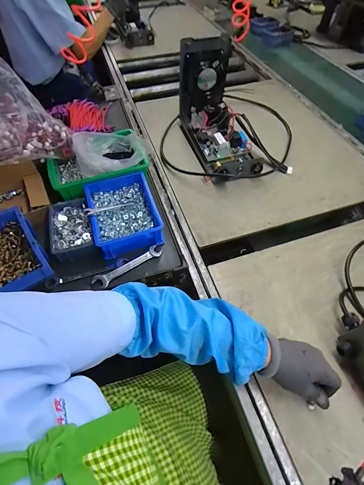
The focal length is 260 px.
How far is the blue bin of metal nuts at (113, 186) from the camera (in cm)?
62.6
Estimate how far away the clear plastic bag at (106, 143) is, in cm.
66.9
